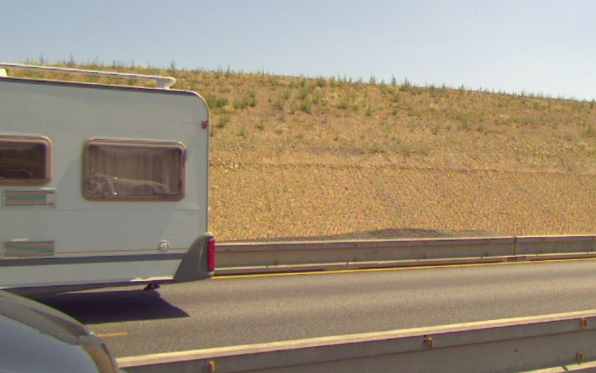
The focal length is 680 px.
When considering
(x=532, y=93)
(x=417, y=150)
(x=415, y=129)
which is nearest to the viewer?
(x=417, y=150)

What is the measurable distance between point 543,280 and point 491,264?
227 centimetres

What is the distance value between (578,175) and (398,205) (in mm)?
18440

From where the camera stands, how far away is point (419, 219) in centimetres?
3888

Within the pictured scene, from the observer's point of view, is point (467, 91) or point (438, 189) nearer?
point (438, 189)

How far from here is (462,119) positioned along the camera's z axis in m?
58.2

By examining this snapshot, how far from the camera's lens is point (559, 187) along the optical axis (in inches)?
1834

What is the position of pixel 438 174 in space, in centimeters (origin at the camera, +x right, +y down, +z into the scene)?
(949, -75, 4438)

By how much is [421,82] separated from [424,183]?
77.0ft

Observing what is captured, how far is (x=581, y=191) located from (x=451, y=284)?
1641 inches

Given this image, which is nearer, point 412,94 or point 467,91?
point 412,94

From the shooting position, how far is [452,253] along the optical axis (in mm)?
13149

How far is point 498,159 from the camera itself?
48592 millimetres

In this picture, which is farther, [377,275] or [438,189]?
[438,189]

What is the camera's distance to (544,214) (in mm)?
42944

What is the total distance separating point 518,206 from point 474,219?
4.72 meters

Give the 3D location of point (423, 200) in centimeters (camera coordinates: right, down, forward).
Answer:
(789, 80, 4100)

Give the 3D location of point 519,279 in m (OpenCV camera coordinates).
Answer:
(3.49, 1.39, 10.21)

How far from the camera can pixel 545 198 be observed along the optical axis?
44.8 meters

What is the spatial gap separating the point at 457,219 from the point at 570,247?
25792mm

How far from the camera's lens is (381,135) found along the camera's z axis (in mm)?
52065

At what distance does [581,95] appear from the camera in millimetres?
72629

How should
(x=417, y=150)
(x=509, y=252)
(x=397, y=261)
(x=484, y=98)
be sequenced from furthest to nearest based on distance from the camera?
(x=484, y=98), (x=417, y=150), (x=509, y=252), (x=397, y=261)
